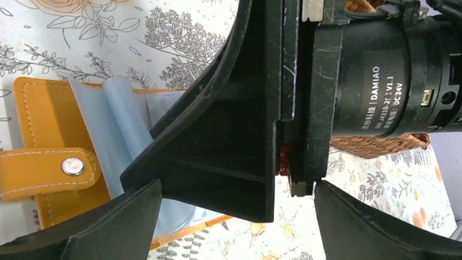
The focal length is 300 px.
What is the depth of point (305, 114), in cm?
11.8
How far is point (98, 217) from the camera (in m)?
0.09
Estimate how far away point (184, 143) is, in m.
0.13
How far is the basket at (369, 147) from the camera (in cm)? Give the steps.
Actual span: about 11.3 cm
Opposite edges: (337, 148), (429, 144)
Span in pixels = sqrt((429 - 337)^2 + (148 - 144)^2) = 92 px
Distance from the camera = focal length * actual span / span in pixels = 300 * 11.3 / 92 = 36.8 cm
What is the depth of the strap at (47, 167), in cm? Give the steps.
Actual span: about 2.0 cm
Opposite edges: (44, 148), (51, 192)
Span in pixels = sqrt((51 - 44)^2 + (192 - 148)^2) = 45 px
Distance from the camera = focal length * actual span / span in pixels = 300 * 2.0 / 45 = 13.3 cm
